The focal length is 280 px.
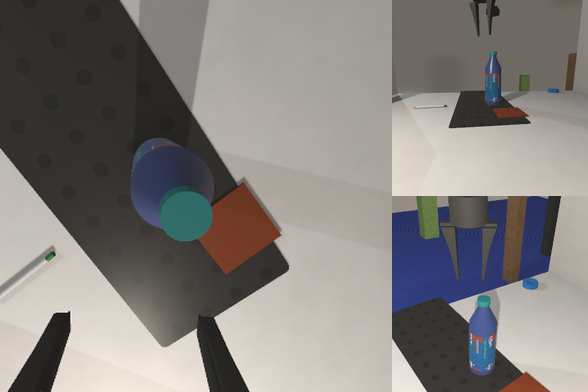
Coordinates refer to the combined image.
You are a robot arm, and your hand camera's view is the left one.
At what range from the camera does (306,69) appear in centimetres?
37.2

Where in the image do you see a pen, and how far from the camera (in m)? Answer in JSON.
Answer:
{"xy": [22, 278], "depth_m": 0.354}

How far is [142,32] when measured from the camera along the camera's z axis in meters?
0.316

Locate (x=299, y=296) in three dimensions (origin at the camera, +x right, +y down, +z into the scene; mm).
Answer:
(145, 146, 461)

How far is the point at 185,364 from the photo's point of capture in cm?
45.3

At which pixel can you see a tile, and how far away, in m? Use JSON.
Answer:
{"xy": [237, 229], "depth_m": 0.405}

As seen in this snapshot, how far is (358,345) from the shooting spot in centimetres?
50.7

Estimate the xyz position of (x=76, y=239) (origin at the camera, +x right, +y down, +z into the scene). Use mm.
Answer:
(-167, 59, 363)

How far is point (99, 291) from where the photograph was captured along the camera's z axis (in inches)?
15.41

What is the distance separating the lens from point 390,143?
424mm

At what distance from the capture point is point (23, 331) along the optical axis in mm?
383

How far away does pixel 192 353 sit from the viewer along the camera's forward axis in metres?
0.450

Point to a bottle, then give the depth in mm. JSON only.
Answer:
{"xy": [179, 203], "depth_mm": 158}
